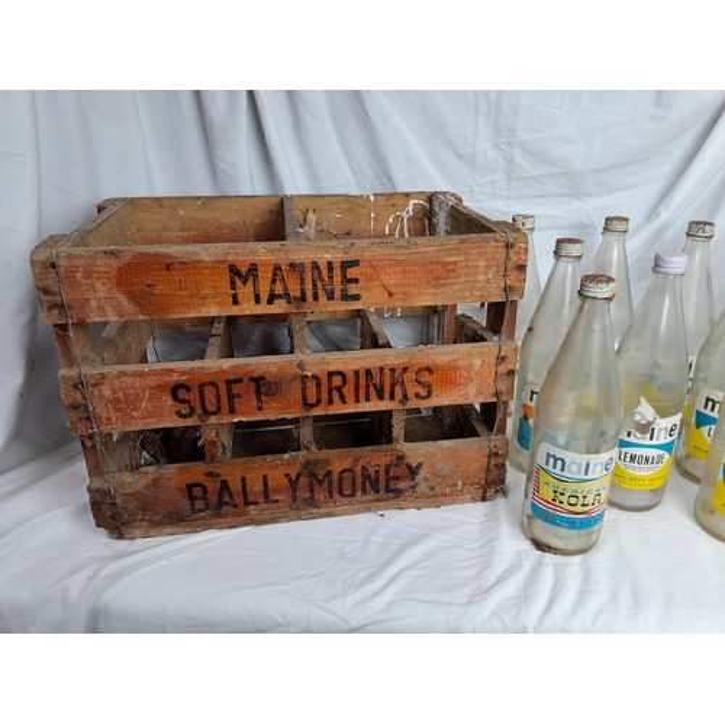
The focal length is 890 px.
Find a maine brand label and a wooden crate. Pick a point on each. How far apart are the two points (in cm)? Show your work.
Maine brand label: pixel (645, 450), depth ~ 96.7 cm
Wooden crate: pixel (297, 392), depth ~ 92.5 cm
Offset across the image ~ 38.0 cm
Depth offset = 96.7 - 92.5 = 4.2 cm
Total distance = sqrt(offset across the image**2 + depth offset**2) = sqrt(38.0**2 + 4.2**2) = 38.2 cm
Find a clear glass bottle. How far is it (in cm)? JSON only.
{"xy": [574, 431], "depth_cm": 93.0}
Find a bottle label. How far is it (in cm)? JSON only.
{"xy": [570, 487], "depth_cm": 89.7}
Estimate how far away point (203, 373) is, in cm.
90.2
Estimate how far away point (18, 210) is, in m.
1.071
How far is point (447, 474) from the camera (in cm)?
100.5
